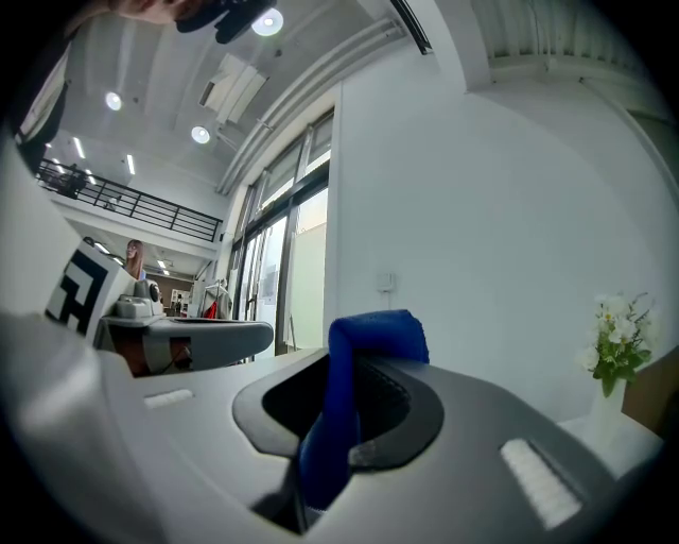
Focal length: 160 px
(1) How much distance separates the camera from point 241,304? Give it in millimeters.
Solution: 2484
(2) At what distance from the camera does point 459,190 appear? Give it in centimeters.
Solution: 55.6
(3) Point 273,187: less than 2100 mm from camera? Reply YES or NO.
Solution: NO
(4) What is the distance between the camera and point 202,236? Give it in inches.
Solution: 148.5
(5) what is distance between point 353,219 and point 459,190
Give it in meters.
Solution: 0.554
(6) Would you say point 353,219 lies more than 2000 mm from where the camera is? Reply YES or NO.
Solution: NO
